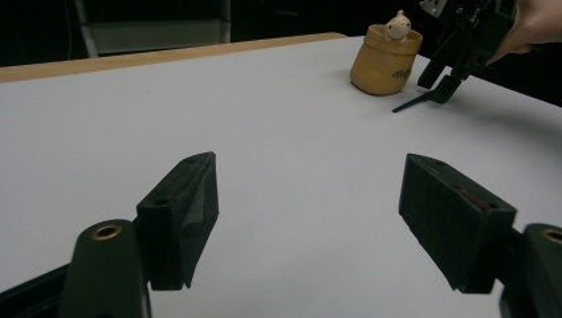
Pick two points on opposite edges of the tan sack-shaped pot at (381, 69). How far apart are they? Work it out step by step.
True span ≈ 7.3 cm
Edges: (359, 49), (410, 69)
Span in pixels = √((410 - 359)² + (69 - 49)²) = 55 px
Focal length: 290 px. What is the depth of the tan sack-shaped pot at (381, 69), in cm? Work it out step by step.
Distance from the camera = focal length × true span / span in pixels = 290 × 7.3 / 55 = 38.5 cm
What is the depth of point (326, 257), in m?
0.19
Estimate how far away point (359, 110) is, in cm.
36.3
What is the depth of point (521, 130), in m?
0.38
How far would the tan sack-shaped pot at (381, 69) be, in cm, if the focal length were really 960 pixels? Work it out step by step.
Distance from the camera = focal length × true span / span in pixels = 960 × 7.3 / 55 = 127.4 cm
